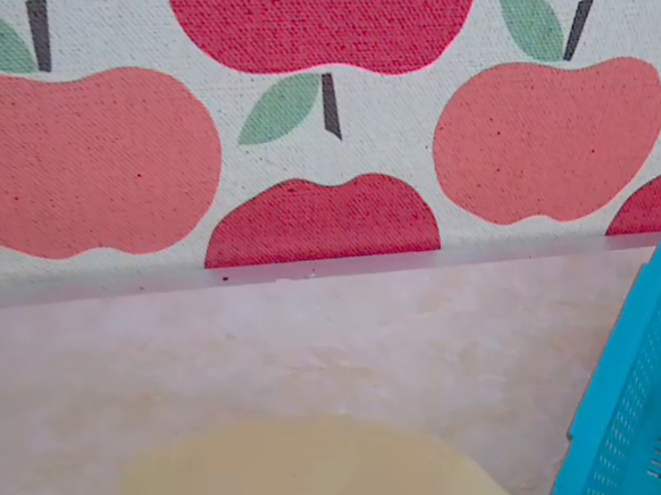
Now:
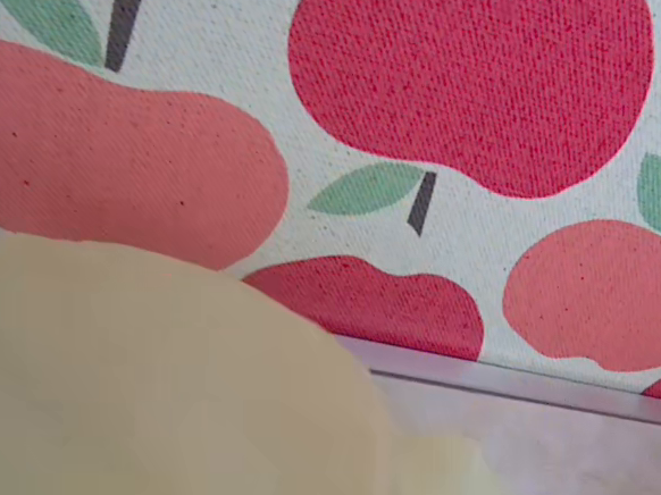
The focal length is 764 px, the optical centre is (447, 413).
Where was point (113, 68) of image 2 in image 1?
[46, 69]
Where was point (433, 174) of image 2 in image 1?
[328, 75]
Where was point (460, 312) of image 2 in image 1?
[406, 204]
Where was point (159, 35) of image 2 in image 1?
[69, 27]
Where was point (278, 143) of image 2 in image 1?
[194, 91]
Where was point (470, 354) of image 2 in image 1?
[433, 244]
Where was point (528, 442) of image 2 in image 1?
[497, 292]
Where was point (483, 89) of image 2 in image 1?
out of view
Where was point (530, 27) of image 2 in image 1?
out of view
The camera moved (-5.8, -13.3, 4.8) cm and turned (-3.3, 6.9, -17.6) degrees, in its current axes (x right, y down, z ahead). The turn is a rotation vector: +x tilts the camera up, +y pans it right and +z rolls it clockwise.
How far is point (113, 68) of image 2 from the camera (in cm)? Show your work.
In image 1: (46, 69)
Lens distortion: small, but non-square pixels can throw off triangulation
Estimated depth ≈ 36.2 cm
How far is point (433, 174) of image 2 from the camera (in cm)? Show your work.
In image 1: (328, 75)
Lens distortion: small, but non-square pixels can throw off triangulation
Estimated depth ≈ 43.2 cm
